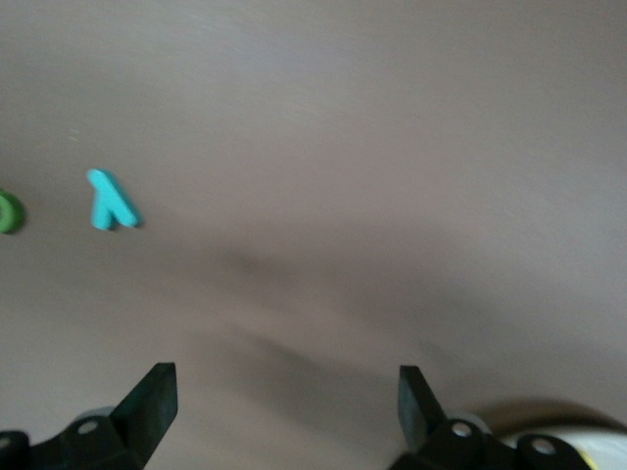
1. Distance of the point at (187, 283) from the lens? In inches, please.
8.8 in
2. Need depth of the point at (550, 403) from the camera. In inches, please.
9.1 in
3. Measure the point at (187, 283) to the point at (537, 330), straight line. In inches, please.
8.2 in
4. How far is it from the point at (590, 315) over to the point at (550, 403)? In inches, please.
2.4 in
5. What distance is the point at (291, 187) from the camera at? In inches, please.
8.2 in
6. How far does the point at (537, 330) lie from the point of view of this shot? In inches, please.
8.7 in
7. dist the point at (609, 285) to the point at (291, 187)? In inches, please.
7.5 in
